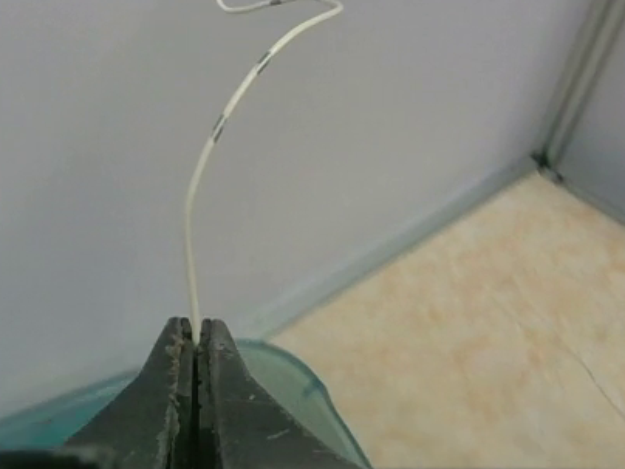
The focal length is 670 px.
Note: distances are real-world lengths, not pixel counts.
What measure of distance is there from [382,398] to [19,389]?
343 millimetres

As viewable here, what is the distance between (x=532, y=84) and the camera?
0.861m

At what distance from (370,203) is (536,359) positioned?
232 mm

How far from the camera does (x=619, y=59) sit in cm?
86.6

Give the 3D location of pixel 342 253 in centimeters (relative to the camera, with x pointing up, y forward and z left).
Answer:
(-2.2, 78.0, -3.1)

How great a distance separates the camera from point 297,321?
0.722 meters

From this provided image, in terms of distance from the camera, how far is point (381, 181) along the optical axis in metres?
0.750

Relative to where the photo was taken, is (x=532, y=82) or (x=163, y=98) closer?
(x=163, y=98)

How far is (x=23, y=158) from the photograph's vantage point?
40.9 centimetres

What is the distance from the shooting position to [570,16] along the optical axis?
81.9 cm

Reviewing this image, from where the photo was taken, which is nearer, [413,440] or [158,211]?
[158,211]

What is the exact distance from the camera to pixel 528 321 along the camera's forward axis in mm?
752

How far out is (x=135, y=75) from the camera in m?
0.434

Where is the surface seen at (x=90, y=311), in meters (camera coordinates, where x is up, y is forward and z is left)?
(-0.066, 0.546, 0.189)

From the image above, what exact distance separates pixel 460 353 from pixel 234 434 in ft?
2.152

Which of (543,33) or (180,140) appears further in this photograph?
(543,33)

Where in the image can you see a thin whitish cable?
[214, 135]

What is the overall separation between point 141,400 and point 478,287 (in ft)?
2.344
